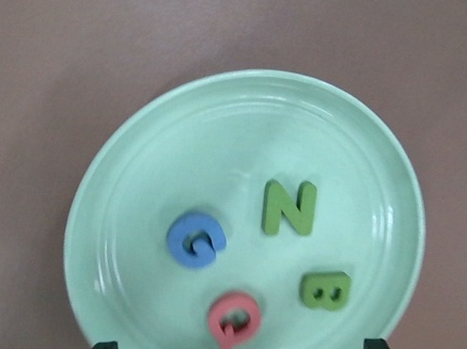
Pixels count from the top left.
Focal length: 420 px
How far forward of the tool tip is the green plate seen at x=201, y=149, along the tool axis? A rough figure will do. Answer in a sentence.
The approach-axis offset between the TCP and the green plate is 0.07 meters.
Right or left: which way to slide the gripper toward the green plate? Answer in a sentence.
Measured against the claw, the green plate lies left.
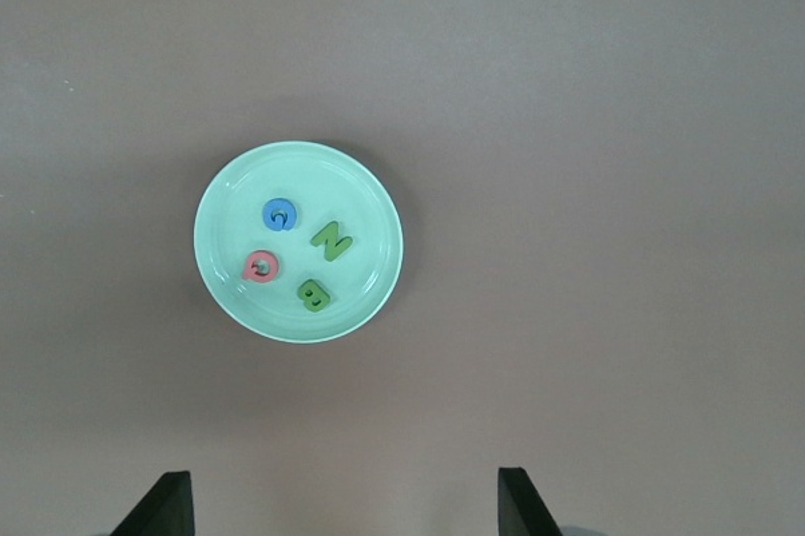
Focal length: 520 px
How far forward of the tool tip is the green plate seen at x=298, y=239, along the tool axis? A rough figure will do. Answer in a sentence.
The approach-axis offset between the TCP and the green plate is 0.36 meters.
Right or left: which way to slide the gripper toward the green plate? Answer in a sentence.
Measured against the claw, the green plate lies left.
